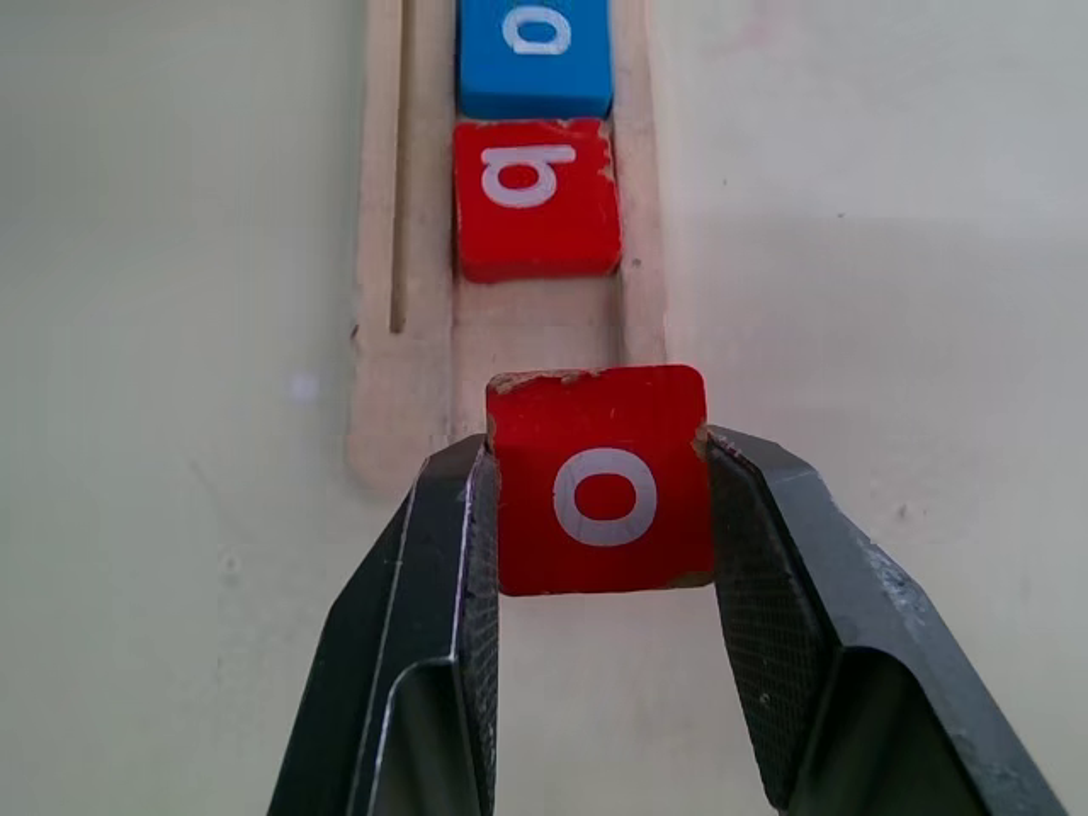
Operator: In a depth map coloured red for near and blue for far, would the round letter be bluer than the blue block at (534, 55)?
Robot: no
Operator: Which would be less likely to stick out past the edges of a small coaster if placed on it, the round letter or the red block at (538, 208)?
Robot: the round letter
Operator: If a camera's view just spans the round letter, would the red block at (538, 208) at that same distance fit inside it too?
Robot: no
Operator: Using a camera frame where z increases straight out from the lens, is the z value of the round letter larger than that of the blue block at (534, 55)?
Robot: no
